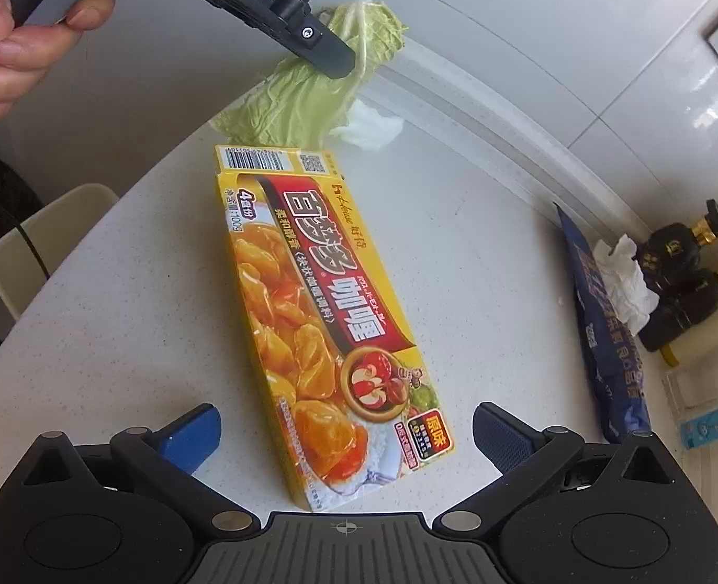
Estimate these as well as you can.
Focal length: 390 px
Along the camera's viewing axis, pixel [7, 257] is 36 centimetres out.
Along the camera's viewing axis, pixel [637, 227] is 36 centimetres out.
Along the camera's viewing axis, pixel [200, 189] is 20 centimetres out.
Along the camera's viewing axis, pixel [550, 305] is 28 centimetres out.
Along the camera's viewing axis, pixel [73, 32] is 11 centimetres out.
